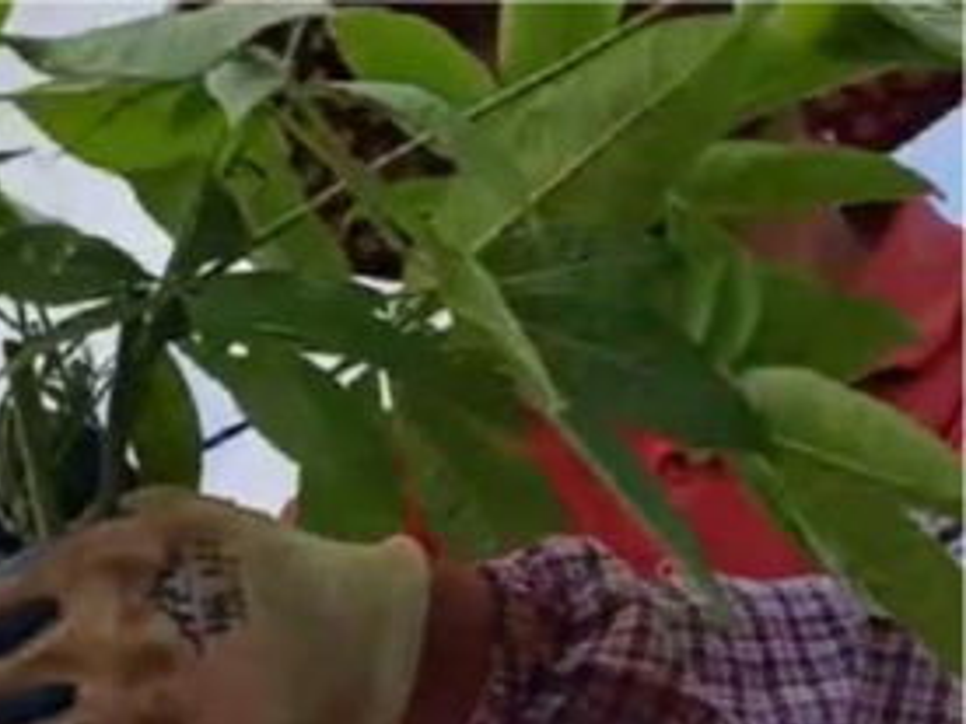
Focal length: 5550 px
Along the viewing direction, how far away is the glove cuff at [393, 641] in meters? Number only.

2.1

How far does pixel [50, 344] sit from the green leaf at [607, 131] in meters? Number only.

0.2

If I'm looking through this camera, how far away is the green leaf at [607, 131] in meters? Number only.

1.9

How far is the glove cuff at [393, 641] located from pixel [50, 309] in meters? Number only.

0.3

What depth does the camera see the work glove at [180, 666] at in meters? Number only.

2.0

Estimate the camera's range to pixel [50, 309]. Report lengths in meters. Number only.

1.9

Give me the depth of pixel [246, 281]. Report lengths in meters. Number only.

1.9

